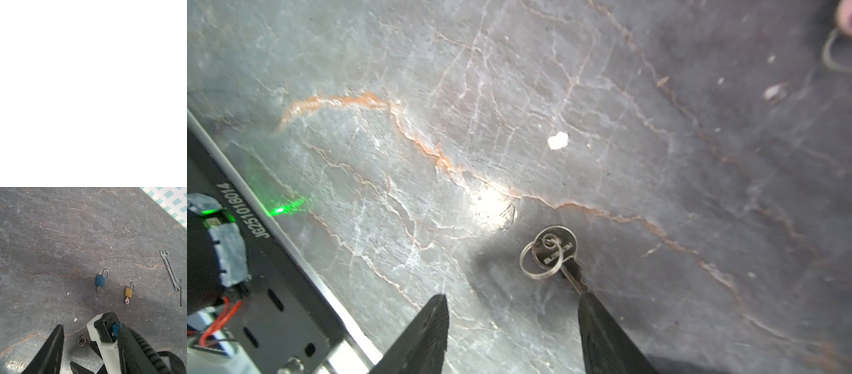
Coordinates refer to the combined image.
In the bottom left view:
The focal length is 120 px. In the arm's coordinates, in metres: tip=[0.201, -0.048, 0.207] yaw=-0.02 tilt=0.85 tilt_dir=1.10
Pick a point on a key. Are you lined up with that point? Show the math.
Key: pixel (81, 339)
Going straight down, the gripper lands at: (48, 311)
Offset right in the picture ≈ 0.079 m
Offset up in the picture ≈ -0.061 m
Picture right, in the arm's axes = (cos(yaw), sin(yaw)) = (cos(-0.02), sin(-0.02)) = (1.000, -0.020)
Picture up, in the arm's axes = (-sin(yaw), cos(yaw)) = (0.020, 1.000)
Move = offset right · picture right + offset up · picture up = 0.079 · (1.000, -0.020) + (-0.061) · (0.020, 1.000) = (0.078, -0.063) m
Target = tip + move = (0.201, -0.048) + (0.078, -0.063) = (0.279, -0.111) m
Length of the move = √(0.078² + (-0.063)²) = 0.100 m
Lined up (within 0.02 m)? 0.100 ≥ 0.02, so no
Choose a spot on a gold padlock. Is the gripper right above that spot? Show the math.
Gold padlock: pixel (128, 292)
Going straight down, the gripper lands at: (48, 311)
Offset right in the picture ≈ 0.225 m
Offset up in the picture ≈ 0.043 m
Picture right, in the arm's axes = (cos(yaw), sin(yaw)) = (cos(-0.02), sin(-0.02)) = (1.000, -0.020)
Picture up, in the arm's axes = (-sin(yaw), cos(yaw)) = (0.020, 1.000)
Move = offset right · picture right + offset up · picture up = 0.225 · (1.000, -0.020) + 0.043 · (0.020, 1.000) = (0.226, 0.038) m
Target = tip + move = (0.201, -0.048) + (0.226, 0.038) = (0.427, -0.010) m
Length of the move = √(0.226² + 0.038²) = 0.229 m
Lined up (within 0.02 m)? 0.229 ≥ 0.02, so no
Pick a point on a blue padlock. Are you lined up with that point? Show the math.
Blue padlock: pixel (100, 280)
Going straight down, the gripper lands at: (48, 311)
Offset right in the picture ≈ 0.130 m
Offset up in the picture ≈ 0.071 m
Picture right, in the arm's axes = (cos(yaw), sin(yaw)) = (cos(-0.02), sin(-0.02)) = (1.000, -0.020)
Picture up, in the arm's axes = (-sin(yaw), cos(yaw)) = (0.020, 1.000)
Move = offset right · picture right + offset up · picture up = 0.130 · (1.000, -0.020) + 0.071 · (0.020, 1.000) = (0.131, 0.068) m
Target = tip + move = (0.201, -0.048) + (0.131, 0.068) = (0.332, 0.020) m
Length of the move = √(0.131² + 0.068²) = 0.148 m
Lined up (within 0.02 m)? 0.148 ≥ 0.02, so no
